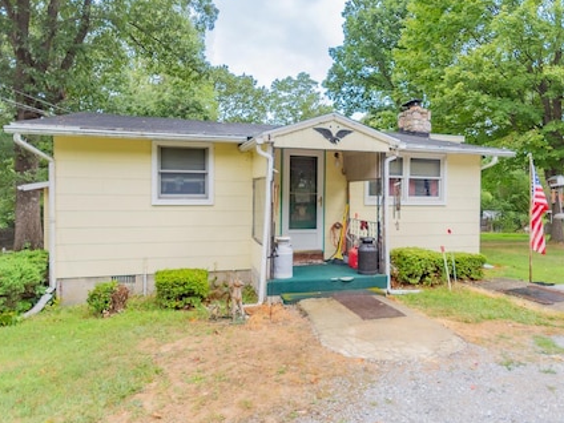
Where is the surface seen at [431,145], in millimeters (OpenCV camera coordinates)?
(3168, -1392, 7812)

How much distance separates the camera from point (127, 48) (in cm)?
1520

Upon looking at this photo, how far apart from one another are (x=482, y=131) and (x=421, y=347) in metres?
11.3

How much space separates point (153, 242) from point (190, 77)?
29.1ft

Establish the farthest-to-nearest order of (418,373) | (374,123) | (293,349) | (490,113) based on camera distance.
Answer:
(374,123) > (490,113) > (293,349) > (418,373)

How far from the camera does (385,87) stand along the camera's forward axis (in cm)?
1892

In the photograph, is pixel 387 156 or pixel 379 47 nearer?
pixel 387 156

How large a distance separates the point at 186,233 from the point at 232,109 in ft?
65.7

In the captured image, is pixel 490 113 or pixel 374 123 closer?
pixel 490 113

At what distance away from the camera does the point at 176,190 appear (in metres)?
6.91

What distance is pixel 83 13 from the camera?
35.1 ft

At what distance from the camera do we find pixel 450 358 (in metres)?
3.94

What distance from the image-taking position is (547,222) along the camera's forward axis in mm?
20634

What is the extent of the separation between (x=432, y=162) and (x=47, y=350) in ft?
24.7

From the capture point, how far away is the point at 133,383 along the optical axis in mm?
3629

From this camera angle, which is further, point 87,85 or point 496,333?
point 87,85

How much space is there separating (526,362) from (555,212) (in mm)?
11635

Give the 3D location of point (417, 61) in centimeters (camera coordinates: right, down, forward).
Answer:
(501, -553, 1362)

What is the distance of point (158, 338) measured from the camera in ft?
15.9

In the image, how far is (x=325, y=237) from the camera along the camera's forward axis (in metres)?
7.83

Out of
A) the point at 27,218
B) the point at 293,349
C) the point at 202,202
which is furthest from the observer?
the point at 27,218

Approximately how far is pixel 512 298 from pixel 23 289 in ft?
25.7

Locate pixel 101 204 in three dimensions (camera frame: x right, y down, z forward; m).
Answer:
(-3.00, -0.13, 6.53)
